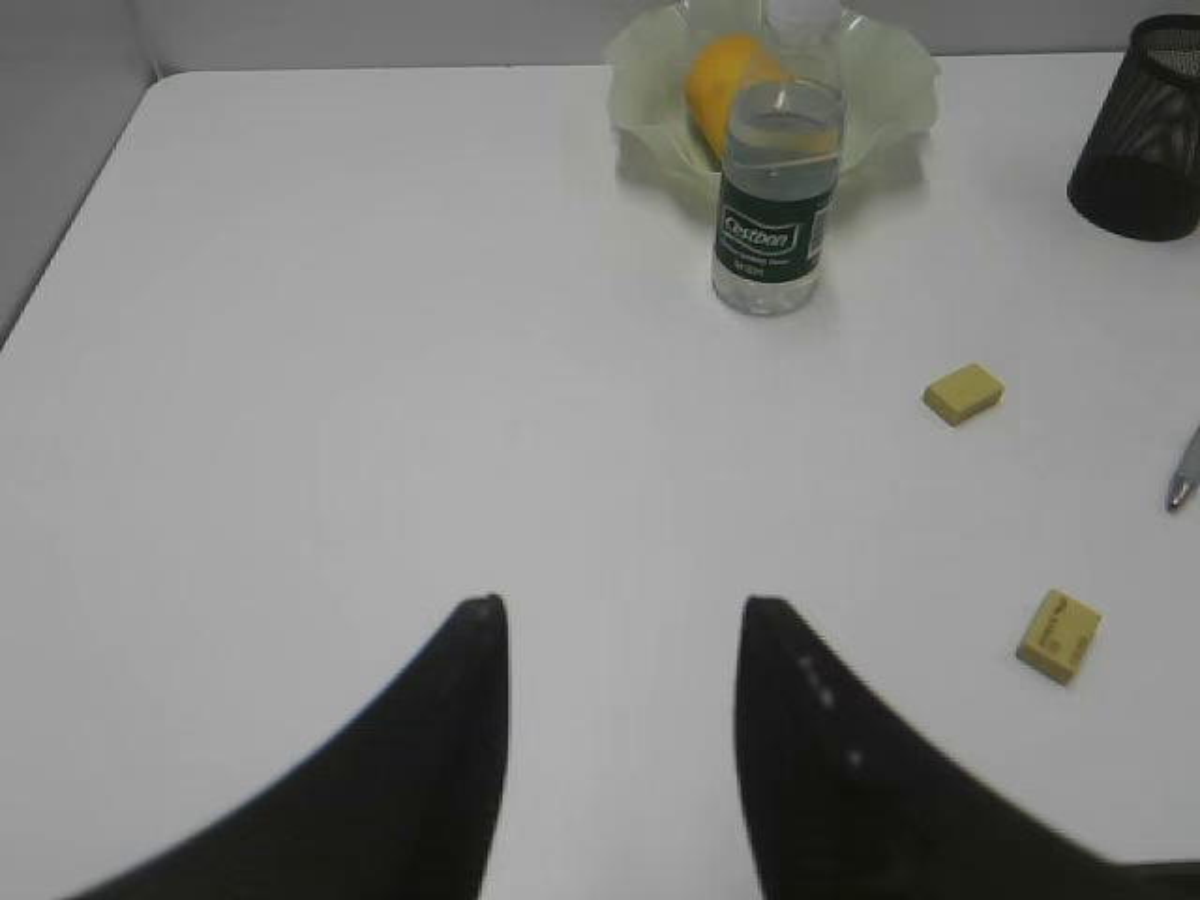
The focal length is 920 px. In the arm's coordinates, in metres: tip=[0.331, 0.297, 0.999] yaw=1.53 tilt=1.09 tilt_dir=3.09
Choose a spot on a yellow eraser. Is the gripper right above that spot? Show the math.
Yellow eraser: pixel (1056, 642)
Spot straight below the gripper: below the image
Gap right in the image ≈ 0.182 m
Gap up in the image ≈ 0.122 m
Image right, in the arm's axes = (cos(yaw), sin(yaw)) = (cos(1.53), sin(1.53)) = (0.041, 0.999)
Image up, in the arm's axes = (-sin(yaw), cos(yaw)) = (-0.999, 0.041)
Move = gap right × image right + gap up × image up = 0.182 × (0.041, 0.999) + 0.122 × (-0.999, 0.041) = (-0.114, 0.187) m
Target = tip + move = (0.331, 0.297) + (-0.114, 0.187) = (0.217, 0.484) m
Length of the move = √((-0.114)² + 0.187²) = 0.219 m
Lined up (within 0.02 m)? 0.219 ≥ 0.02, so no
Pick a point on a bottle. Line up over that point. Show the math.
Bottle: pixel (780, 164)
Spot straight below the gripper: below the image
Gap right in the image ≈ 0.085 m
Gap up in the image ≈ 0.327 m
Image right, in the arm's axes = (cos(yaw), sin(yaw)) = (cos(1.53), sin(1.53)) = (0.041, 0.999)
Image up, in the arm's axes = (-sin(yaw), cos(yaw)) = (-0.999, 0.041)
Move = gap right × image right + gap up × image up = 0.085 × (0.041, 0.999) + 0.327 × (-0.999, 0.041) = (-0.323, 0.098) m
Target = tip + move = (0.331, 0.297) + (-0.323, 0.098) = (0.008, 0.395) m
Length of the move = √((-0.323)² + 0.098²) = 0.338 m
Lined up before moving (within 0.02 m)? 0.338 ≥ 0.02, so no
